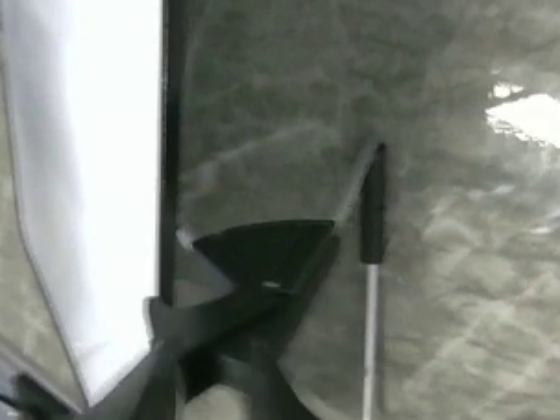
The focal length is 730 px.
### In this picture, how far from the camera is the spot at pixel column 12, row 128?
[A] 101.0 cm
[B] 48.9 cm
[B]

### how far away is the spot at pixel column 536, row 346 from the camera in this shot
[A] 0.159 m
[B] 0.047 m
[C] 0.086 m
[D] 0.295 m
[D]

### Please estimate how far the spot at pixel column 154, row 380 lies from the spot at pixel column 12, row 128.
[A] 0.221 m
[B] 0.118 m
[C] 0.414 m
[C]

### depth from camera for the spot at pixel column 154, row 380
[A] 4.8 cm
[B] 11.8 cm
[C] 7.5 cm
[B]

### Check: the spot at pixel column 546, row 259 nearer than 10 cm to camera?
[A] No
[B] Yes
[A]

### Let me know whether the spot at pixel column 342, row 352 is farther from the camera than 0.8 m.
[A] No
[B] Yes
[A]

